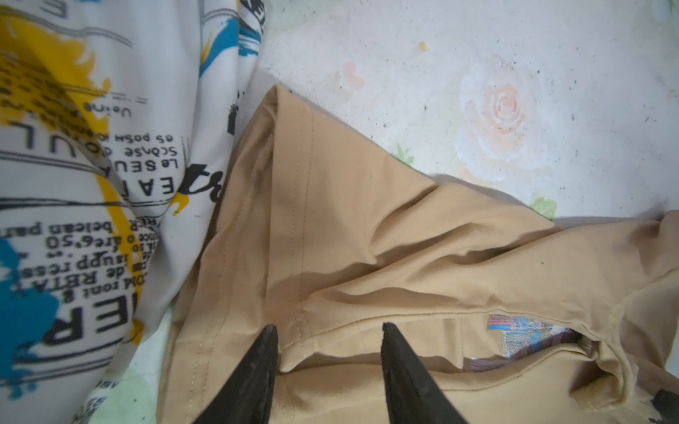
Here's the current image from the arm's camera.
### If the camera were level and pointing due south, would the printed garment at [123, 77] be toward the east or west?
east

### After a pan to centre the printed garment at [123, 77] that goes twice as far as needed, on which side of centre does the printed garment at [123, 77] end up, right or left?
right

